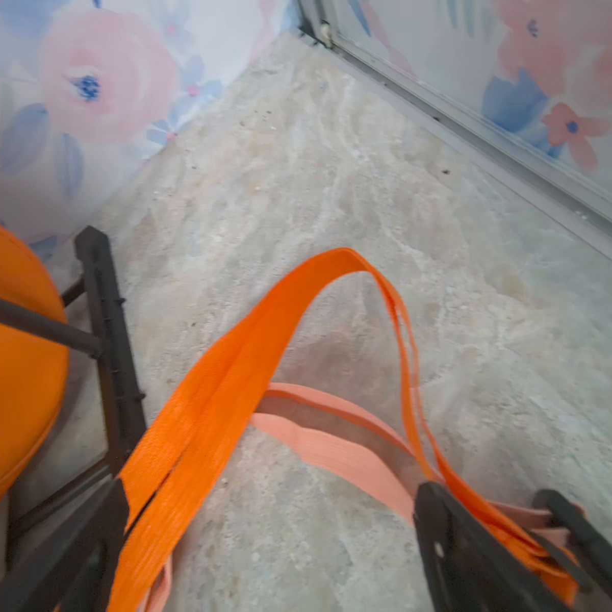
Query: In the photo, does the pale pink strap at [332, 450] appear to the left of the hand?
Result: no
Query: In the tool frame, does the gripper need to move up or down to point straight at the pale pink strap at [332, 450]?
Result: down
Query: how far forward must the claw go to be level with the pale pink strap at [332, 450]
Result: approx. 8.5 centimetres
